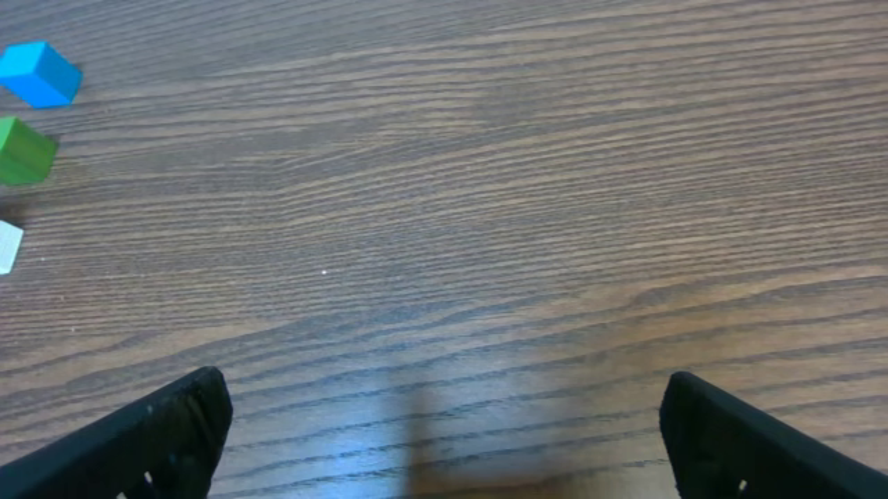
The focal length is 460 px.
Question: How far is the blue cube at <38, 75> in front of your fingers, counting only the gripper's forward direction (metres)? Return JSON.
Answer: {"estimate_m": 0.214}

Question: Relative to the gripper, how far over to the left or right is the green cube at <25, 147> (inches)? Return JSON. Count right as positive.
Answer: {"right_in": -9.3}

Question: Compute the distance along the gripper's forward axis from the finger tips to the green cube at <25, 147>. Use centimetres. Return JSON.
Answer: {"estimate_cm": 17.4}

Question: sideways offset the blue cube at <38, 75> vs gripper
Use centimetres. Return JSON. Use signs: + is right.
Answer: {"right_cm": -24.8}

